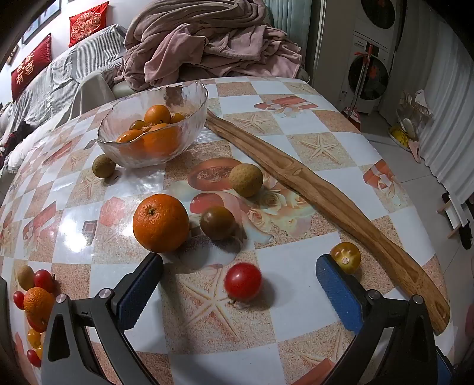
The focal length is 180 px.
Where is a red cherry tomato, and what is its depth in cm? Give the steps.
Pixel: (243, 282)
Edges: (223, 280), (262, 284)
Span in pixels = √((262 - 223)² + (284 - 280)²) = 39 px
Real span ≈ 2.1 cm
Distance from the camera = focal length × real span / span in pixels = 180 × 2.1 / 39 = 9.7 cm
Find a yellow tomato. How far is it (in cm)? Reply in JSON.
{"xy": [345, 256], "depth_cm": 9.4}
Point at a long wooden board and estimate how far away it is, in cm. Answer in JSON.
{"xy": [325, 195], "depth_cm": 13.1}
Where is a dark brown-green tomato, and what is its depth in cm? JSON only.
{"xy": [217, 222], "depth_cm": 11.0}
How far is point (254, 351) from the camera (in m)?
0.079
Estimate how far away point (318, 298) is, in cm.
9.7
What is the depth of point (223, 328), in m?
0.088
